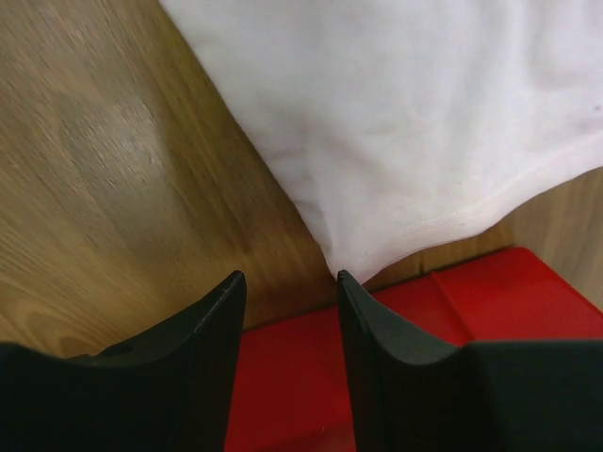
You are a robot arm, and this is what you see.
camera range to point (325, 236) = 0.165 m
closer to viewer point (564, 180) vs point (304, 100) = Point (304, 100)
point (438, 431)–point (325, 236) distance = 0.119 m
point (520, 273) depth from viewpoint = 0.183 m
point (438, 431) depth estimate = 0.048 m
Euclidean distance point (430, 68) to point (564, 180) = 0.101 m
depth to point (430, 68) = 0.126 m
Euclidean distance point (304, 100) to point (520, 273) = 0.139 m
